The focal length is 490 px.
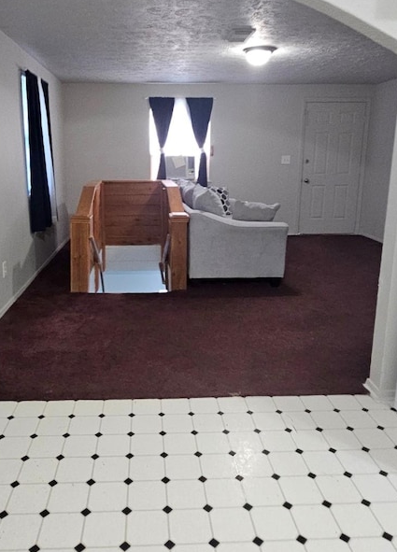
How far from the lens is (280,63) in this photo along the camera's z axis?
602 centimetres

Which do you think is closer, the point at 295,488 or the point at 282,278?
the point at 295,488

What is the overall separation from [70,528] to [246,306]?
284 cm

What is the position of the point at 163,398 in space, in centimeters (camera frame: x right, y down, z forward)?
(-20, 71, 278)

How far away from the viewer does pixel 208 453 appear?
228 cm

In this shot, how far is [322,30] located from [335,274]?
245cm

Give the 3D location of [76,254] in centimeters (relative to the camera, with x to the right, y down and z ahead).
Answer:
(-119, -21, 468)

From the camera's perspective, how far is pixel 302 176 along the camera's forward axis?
796cm

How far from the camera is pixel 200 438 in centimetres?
240

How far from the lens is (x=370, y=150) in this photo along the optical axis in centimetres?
788

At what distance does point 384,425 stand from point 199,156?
5877 mm

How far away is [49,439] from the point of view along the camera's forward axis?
7.69 feet

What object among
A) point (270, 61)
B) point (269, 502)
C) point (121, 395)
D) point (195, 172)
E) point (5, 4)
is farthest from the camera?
point (195, 172)

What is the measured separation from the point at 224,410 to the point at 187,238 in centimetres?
238

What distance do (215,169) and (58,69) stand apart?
2.77 meters

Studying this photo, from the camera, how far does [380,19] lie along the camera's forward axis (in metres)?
2.37

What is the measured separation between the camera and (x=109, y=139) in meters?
7.58

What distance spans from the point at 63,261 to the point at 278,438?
4.48 meters

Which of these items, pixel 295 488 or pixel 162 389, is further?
pixel 162 389

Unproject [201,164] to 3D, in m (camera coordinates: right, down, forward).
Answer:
(0.03, -1.72, 7.73)

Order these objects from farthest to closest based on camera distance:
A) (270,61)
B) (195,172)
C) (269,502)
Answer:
(195,172) > (270,61) > (269,502)

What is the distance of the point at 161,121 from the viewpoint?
24.8ft

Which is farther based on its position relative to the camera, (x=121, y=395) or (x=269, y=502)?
(x=121, y=395)
